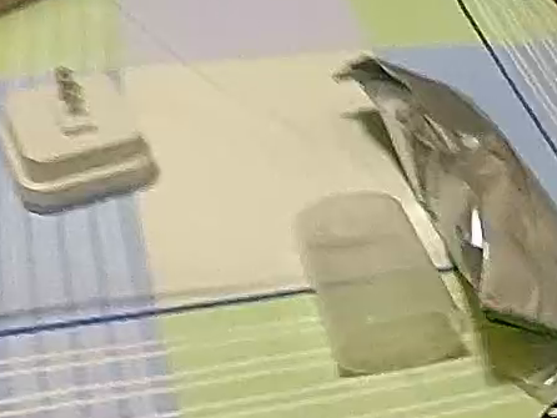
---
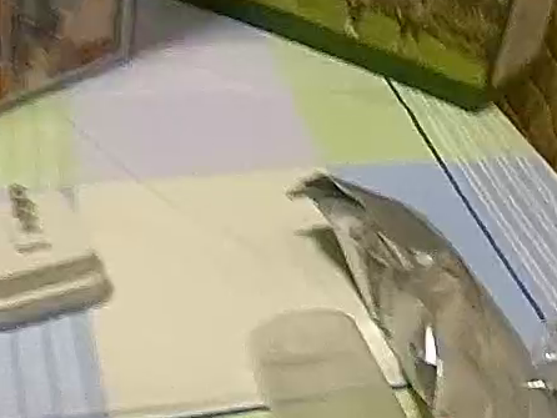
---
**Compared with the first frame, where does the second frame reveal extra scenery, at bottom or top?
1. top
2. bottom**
1.

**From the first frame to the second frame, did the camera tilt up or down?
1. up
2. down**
1.

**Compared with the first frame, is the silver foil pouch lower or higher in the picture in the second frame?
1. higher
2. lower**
2.

